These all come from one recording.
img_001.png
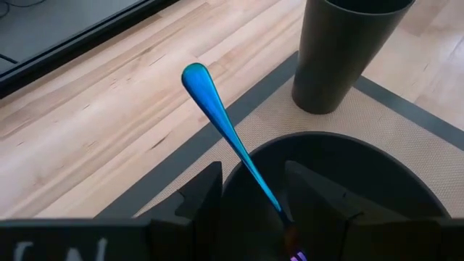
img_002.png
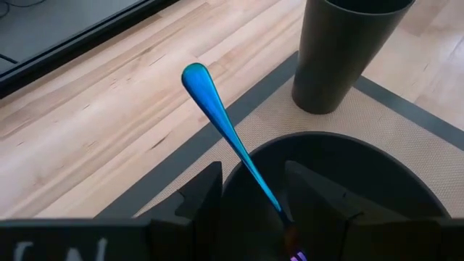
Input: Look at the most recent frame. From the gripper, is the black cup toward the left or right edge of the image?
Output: Right
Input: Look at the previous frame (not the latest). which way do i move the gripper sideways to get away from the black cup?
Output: Left
